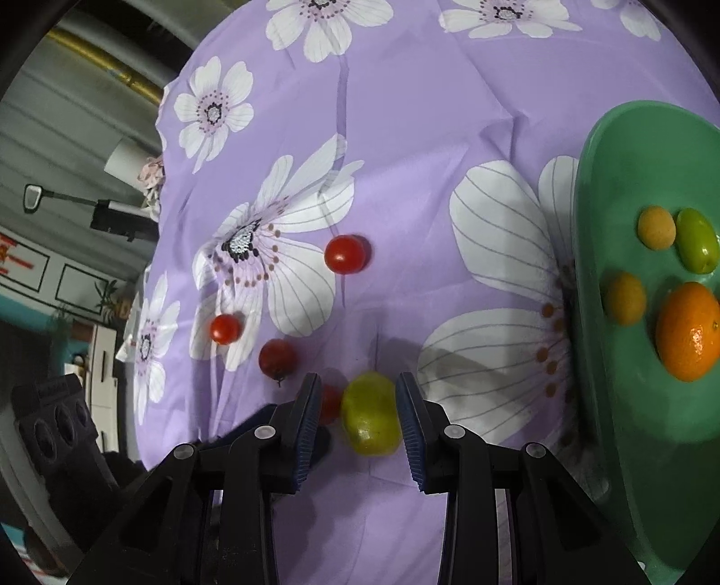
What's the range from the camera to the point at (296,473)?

roughly 70 mm

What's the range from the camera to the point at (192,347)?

roughly 224 mm

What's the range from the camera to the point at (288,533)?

roughly 150 mm

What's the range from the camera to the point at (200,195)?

roughly 393 mm

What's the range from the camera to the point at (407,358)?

roughly 153 mm

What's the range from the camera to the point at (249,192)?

roughly 305 mm

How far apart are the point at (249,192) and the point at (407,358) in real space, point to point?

roughly 281 mm

